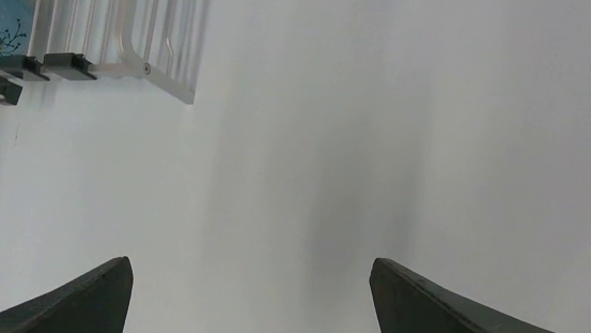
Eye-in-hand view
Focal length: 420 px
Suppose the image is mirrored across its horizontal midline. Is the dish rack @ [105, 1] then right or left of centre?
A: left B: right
A
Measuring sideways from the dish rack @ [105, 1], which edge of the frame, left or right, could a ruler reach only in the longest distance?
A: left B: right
B
